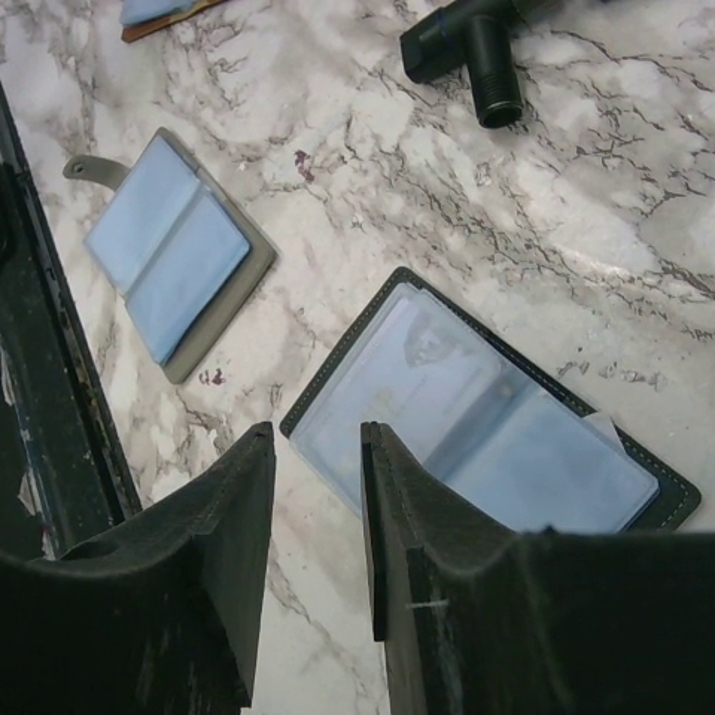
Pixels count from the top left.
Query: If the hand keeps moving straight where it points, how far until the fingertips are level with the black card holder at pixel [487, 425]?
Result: 5.2 cm
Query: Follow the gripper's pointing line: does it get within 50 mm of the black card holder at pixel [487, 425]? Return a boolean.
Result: false
